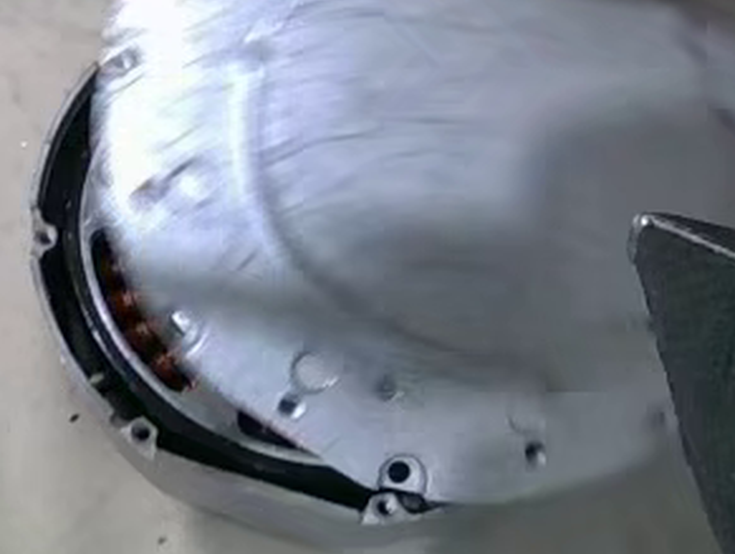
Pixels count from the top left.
Q1. So is the lid @ <450, 216> further from the camera than 80 mm, would you say? True or false?
A1. true

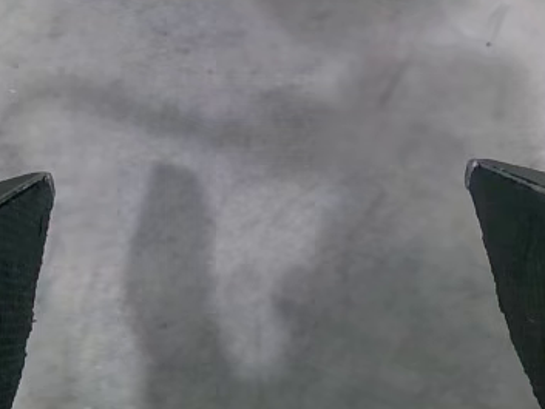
Q2. So is the surface at <22, 65> further from the camera than 390 mm, would you say? True or false?
A2. false

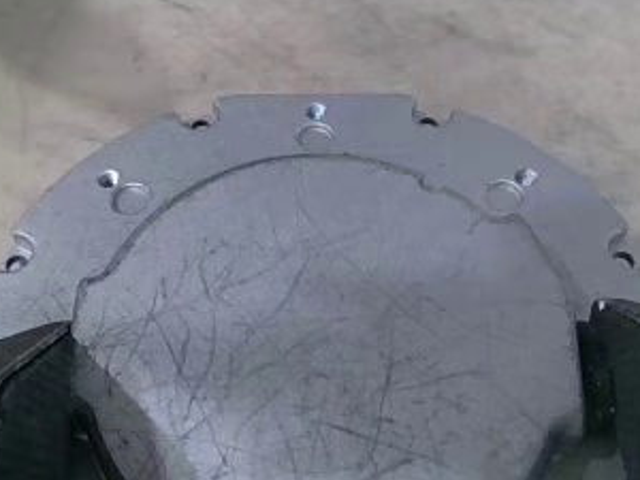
Q3. So is the lid @ <327, 387> further from the camera than 50 mm, would you say? True or false?
A3. true

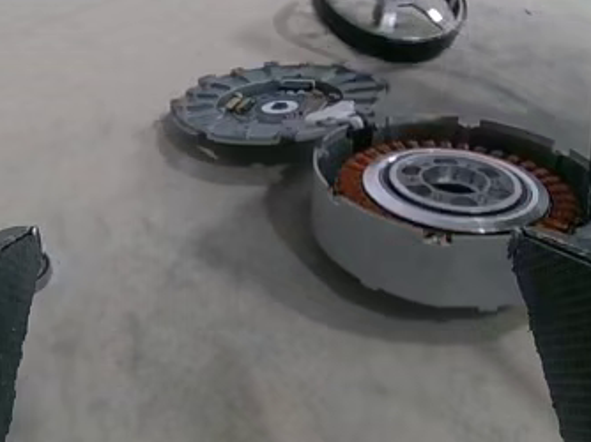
Q4. So is the motor housing @ <450, 207> further from the camera than 400 mm, would you say? True or false?
A4. false

